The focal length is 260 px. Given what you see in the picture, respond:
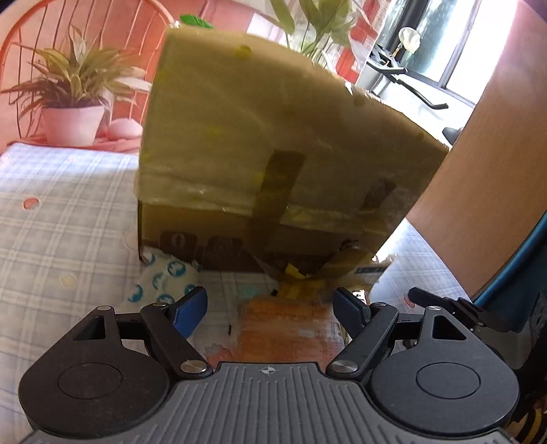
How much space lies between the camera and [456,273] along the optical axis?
484mm

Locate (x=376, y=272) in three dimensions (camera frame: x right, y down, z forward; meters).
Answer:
(0.144, 0.055, 0.315)

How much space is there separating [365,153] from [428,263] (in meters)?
0.399

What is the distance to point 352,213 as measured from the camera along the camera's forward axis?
0.249 meters

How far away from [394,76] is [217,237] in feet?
4.528

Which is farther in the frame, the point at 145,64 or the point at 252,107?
the point at 145,64

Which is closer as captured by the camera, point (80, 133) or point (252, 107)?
point (252, 107)

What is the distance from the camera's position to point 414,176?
0.766ft

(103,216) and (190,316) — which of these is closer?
(190,316)

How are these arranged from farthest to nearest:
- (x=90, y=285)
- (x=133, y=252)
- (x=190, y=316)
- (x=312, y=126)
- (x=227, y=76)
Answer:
(x=133, y=252) → (x=90, y=285) → (x=312, y=126) → (x=227, y=76) → (x=190, y=316)

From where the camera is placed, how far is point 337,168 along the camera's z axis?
0.205 m

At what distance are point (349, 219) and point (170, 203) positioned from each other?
6.82 inches

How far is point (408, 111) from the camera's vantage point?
124.7 cm

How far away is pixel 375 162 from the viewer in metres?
0.208

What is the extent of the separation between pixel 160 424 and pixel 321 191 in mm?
208

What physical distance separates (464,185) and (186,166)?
2.057 feet

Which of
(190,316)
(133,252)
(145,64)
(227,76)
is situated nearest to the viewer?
(190,316)

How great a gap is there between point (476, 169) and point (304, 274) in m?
0.526

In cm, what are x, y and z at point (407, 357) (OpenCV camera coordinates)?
(4.0, 3.6, 5.8)

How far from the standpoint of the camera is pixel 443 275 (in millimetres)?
457

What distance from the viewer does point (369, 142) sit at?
0.626ft

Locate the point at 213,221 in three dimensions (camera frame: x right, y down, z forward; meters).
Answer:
(-0.048, -0.009, 0.217)

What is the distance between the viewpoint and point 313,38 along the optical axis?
476mm
